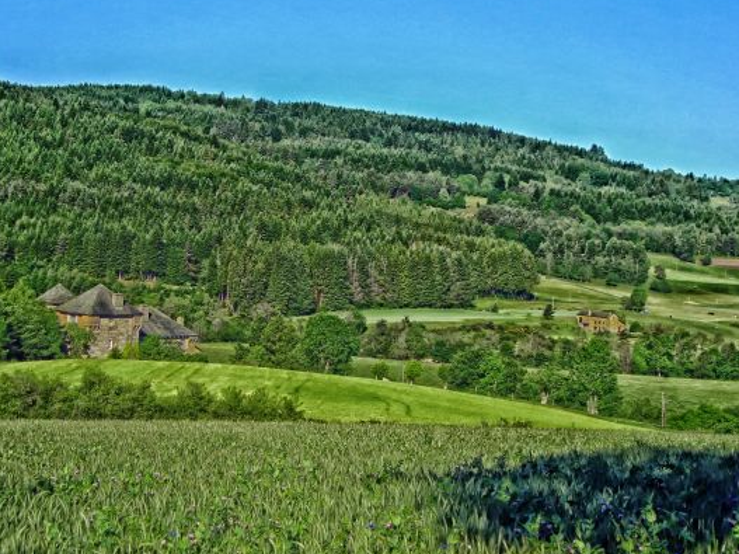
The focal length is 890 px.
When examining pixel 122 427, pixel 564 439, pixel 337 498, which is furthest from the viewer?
pixel 122 427

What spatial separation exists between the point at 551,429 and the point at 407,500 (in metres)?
24.0

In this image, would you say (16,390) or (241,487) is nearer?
(241,487)

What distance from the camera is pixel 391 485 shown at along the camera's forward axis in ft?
39.6

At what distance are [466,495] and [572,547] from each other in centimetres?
280

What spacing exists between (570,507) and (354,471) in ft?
18.6

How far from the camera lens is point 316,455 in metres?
18.0

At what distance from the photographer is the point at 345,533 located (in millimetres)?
8911

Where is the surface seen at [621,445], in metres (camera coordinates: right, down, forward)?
(6.22, 4.15, 22.03)

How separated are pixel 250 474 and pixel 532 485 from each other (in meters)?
4.78

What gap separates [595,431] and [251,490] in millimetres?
24929

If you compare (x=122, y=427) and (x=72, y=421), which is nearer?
(x=122, y=427)

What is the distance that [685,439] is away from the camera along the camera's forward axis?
2772cm

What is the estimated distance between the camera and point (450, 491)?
10887 millimetres

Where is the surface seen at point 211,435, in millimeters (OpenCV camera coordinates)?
(-4555, 4558, 25641)

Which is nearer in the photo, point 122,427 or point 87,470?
point 87,470

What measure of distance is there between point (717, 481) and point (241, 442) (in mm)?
13202

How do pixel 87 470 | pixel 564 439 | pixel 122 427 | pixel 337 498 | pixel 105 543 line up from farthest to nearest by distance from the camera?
1. pixel 122 427
2. pixel 564 439
3. pixel 87 470
4. pixel 337 498
5. pixel 105 543

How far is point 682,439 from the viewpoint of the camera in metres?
27.5

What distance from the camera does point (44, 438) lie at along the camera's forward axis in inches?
941

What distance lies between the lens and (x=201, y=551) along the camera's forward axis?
25.8 ft

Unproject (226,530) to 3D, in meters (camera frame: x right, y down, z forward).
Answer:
(-1.48, 2.62, 9.22)

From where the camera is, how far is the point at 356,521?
9.47m
